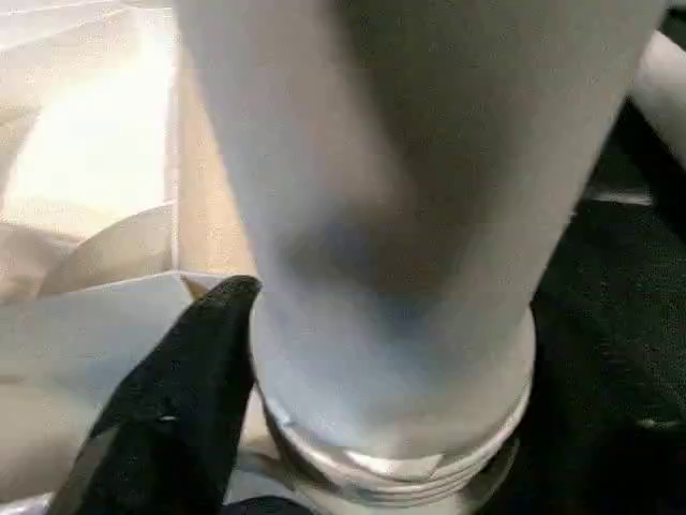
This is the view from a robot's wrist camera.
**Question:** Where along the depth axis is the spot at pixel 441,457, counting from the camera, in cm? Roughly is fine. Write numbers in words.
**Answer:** Eight centimetres.

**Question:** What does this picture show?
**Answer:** It shows a close-up of a smooth, pale grey cylindrical object with a ringed lower end, between dark gripper fingers.

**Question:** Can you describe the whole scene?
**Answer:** A large, smooth grey cylinder fills the middle of the view, with ridged rings around its lower end. Dark gripper fingers sit on either side of it. The left background is bright with pale, box-like surfaces, while the right side is mostly black.

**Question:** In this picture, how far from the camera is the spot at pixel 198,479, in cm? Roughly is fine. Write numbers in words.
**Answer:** Six centimetres.

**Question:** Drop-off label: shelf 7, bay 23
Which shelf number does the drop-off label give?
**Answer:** The label gives shelf 7.

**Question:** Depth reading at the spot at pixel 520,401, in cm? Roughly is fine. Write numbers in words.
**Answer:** Eight centimetres.

